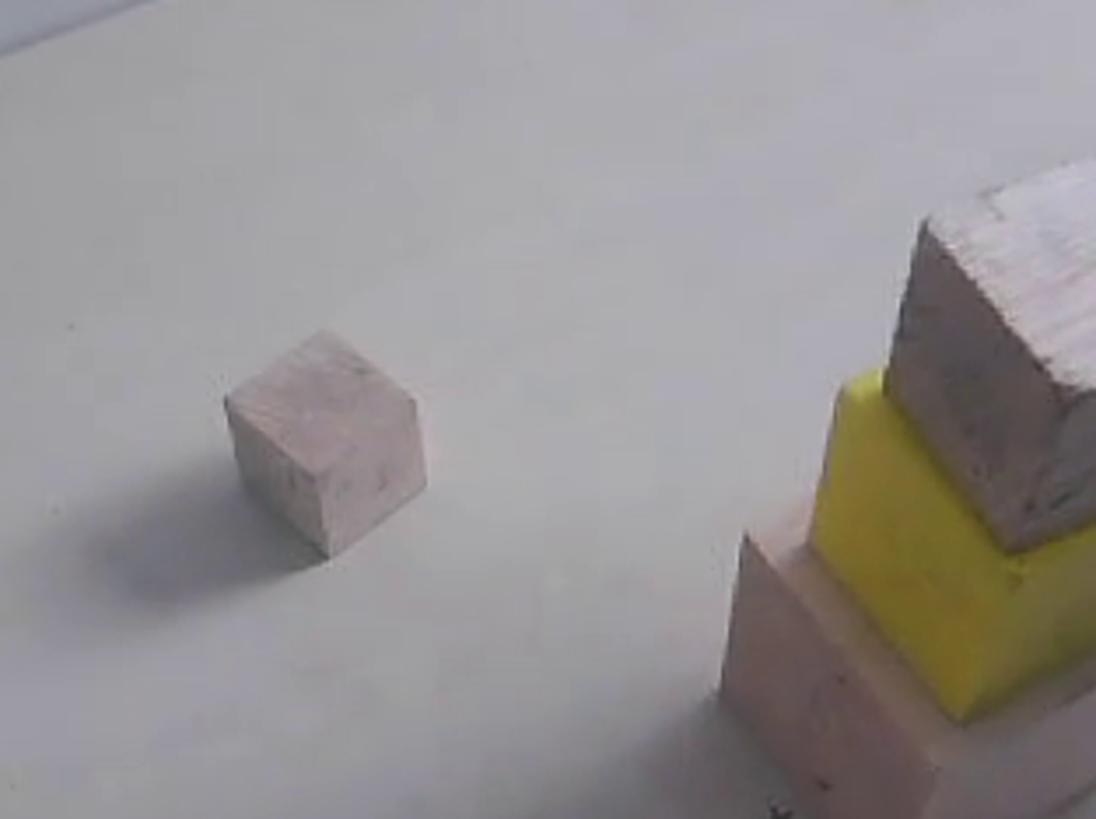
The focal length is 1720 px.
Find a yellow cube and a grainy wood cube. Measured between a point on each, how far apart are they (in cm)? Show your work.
Yellow cube: pixel (985, 621), depth ≈ 35.6 cm
Grainy wood cube: pixel (323, 428), depth ≈ 47.6 cm
Gap in the image plane ≈ 16.8 cm
Depth gap = 47.6 - 35.6 = 12.0 cm
Straight-line distance = √(gap in the image plane² + depth gap²) = √(16.8² + 12.0²) = 20.6 cm
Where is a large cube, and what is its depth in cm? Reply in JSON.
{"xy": [908, 789], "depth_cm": 40.7}
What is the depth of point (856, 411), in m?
0.36
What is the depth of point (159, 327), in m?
0.54
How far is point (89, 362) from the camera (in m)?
0.54
